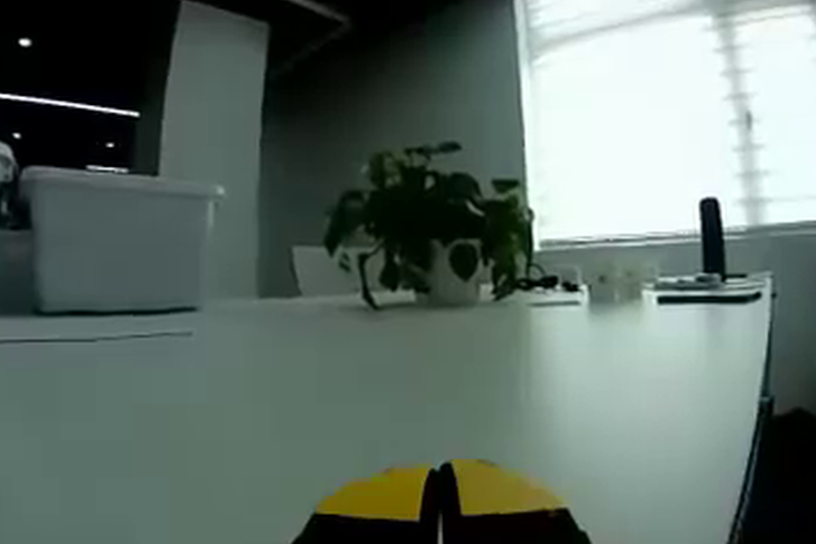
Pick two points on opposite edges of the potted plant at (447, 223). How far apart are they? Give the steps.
True span ~ 38.9 cm
Endpoints: (328, 227), (530, 221)
Apparent span = sqrt((530 - 328)**2 + (227 - 221)**2) = 202 px
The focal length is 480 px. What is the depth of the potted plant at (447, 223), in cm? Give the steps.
Depth = focal length * true span / apparent span = 480 * 38.9 / 202 = 92.4 cm
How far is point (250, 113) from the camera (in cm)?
307.6
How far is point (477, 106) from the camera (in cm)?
280.4
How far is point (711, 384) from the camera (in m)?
0.243
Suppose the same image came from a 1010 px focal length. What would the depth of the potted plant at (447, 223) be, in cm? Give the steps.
Depth = focal length * true span / apparent span = 1010 * 38.9 / 202 = 194.5 cm
